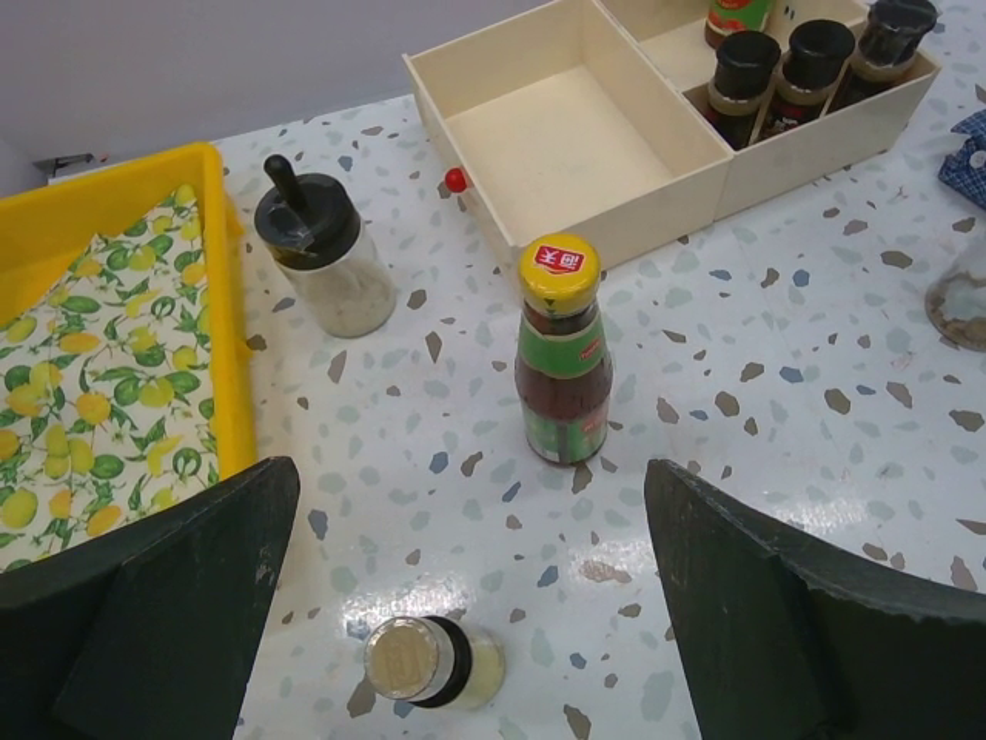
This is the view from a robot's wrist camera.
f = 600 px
Euclidean distance, fingertips → the yellow cap near 560,269?
1: 23 cm
2: 6 cm
3: 11 cm
4: 45 cm
3
